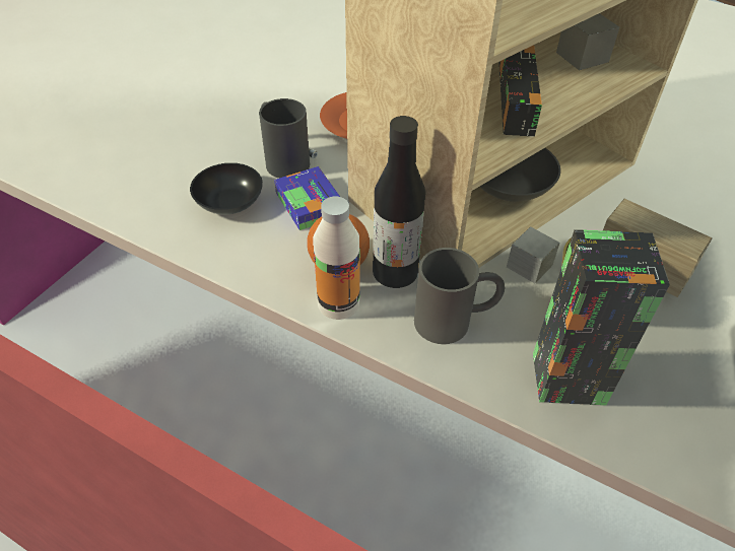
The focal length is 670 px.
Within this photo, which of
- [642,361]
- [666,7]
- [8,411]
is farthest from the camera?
[666,7]

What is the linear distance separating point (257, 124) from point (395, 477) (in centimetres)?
94.7

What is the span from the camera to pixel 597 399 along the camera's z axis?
73.4cm

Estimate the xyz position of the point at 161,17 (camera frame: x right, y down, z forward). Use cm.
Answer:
(-40.9, -51.3, 133.0)

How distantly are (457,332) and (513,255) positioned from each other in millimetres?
145

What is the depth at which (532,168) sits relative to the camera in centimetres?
99.3

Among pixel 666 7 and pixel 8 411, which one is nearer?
pixel 8 411

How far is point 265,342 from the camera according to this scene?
189.7cm

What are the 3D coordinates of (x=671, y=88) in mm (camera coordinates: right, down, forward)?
(539, -331, 1176)

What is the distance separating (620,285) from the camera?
0.59 meters

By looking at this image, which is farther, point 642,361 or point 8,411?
point 642,361

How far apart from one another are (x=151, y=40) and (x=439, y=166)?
0.78m

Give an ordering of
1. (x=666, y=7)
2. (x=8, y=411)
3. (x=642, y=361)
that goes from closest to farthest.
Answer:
(x=8, y=411), (x=642, y=361), (x=666, y=7)

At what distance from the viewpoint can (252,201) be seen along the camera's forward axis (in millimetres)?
925

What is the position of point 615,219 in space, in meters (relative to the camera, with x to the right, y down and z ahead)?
(0.316, -0.071, 0.846)

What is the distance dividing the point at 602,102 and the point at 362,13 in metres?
0.34

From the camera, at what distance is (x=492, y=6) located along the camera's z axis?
23.05 inches

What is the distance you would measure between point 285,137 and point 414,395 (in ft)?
3.33

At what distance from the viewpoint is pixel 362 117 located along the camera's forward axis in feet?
2.73

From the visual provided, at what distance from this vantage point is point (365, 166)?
2.904 ft

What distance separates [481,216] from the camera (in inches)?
36.89

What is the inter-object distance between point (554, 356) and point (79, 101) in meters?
0.90
